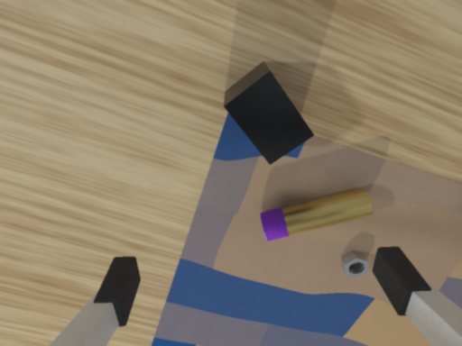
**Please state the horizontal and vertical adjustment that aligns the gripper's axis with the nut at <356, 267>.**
Right 8.1 cm, down 6.6 cm

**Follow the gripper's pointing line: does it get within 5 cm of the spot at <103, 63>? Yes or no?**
No

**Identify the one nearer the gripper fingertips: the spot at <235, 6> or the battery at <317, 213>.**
The battery at <317, 213>

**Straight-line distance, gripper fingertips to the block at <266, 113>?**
Roughly 6.6 cm

